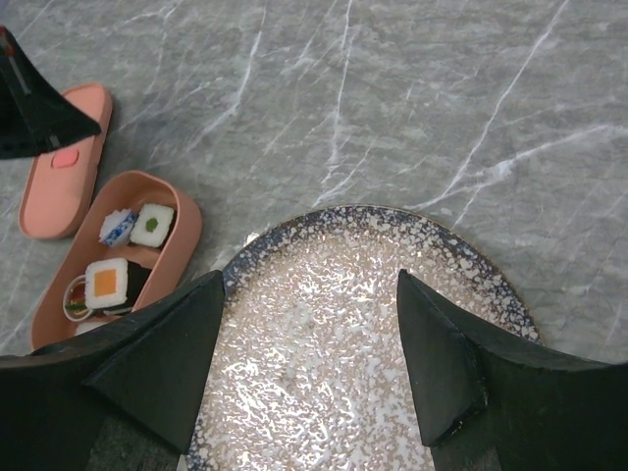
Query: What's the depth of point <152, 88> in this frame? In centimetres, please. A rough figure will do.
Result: I'd say 44 centimetres.
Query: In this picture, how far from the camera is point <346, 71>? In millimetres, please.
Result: I'd estimate 369 millimetres.
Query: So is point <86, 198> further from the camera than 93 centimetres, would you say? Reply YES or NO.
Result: NO
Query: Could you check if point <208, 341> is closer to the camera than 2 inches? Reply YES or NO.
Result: NO
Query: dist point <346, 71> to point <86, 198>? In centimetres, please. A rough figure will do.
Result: Close to 30 centimetres.
